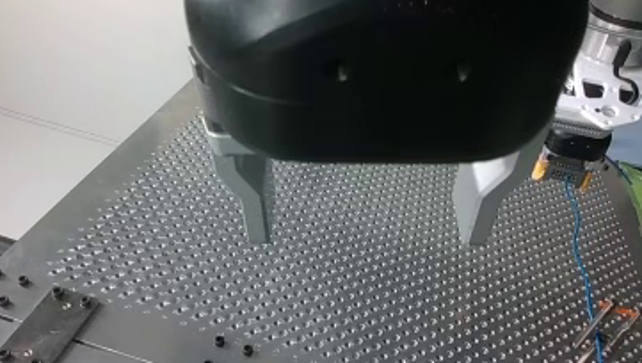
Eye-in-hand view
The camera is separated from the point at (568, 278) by 735 millimetres.
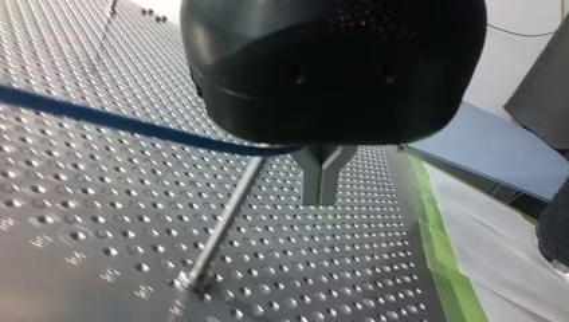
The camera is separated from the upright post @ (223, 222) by 221 millimetres.
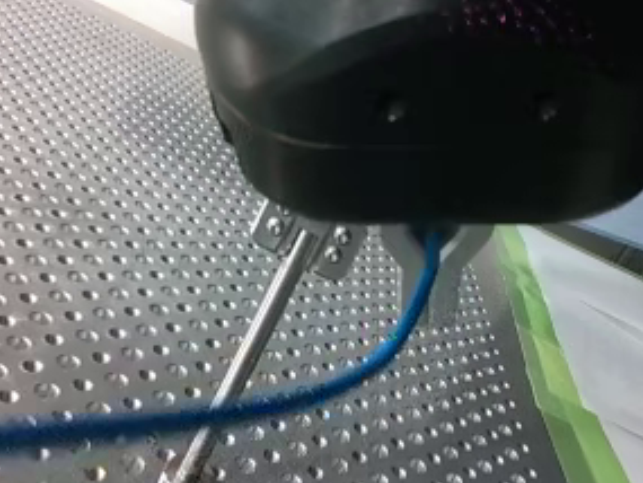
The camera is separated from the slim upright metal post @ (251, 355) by 227 millimetres.
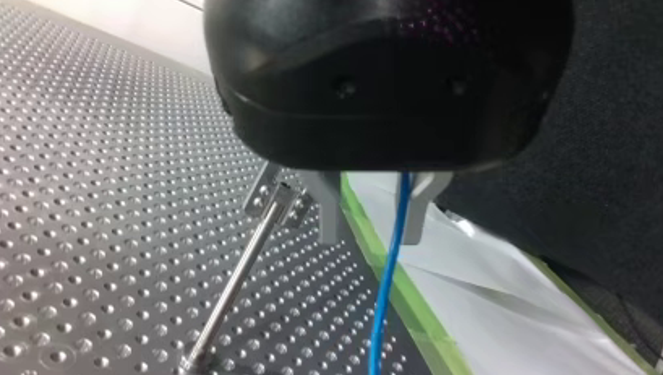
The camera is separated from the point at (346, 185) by 687 millimetres.
